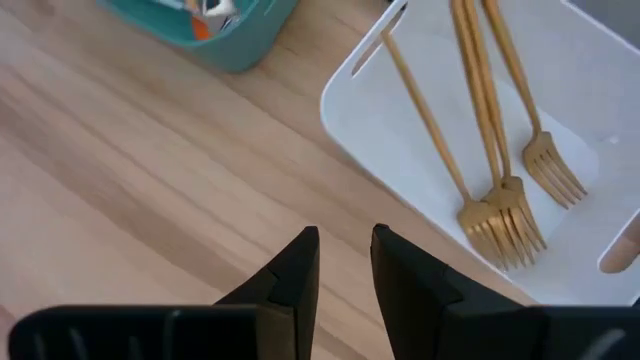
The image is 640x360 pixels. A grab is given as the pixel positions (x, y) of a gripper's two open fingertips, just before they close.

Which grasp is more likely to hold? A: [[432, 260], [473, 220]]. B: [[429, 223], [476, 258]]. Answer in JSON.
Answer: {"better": "A", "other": "finger_hits_object"}

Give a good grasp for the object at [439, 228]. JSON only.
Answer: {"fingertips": [[410, 247], [469, 210]]}

